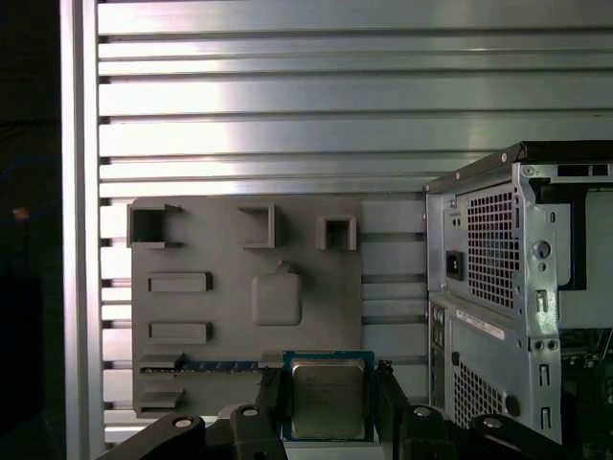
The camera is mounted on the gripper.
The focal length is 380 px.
farther item, the cpu at pixel column 328, row 398 vs the spot at column 331, row 279: The spot at column 331, row 279
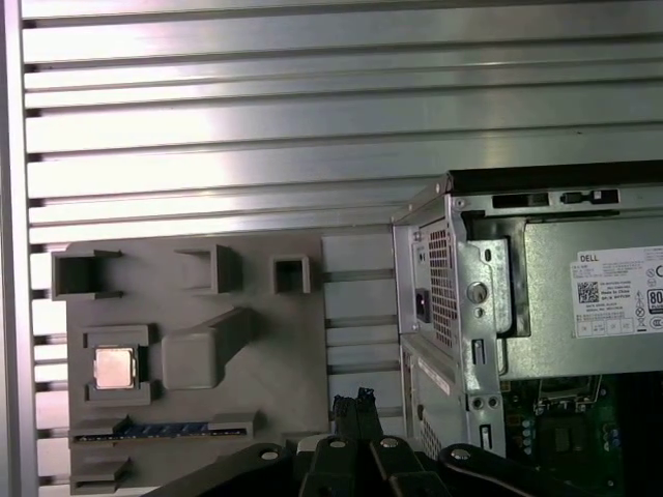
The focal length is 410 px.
farther item, the fixture at pixel column 281, row 353 vs the spot at column 423, row 359: The fixture at pixel column 281, row 353
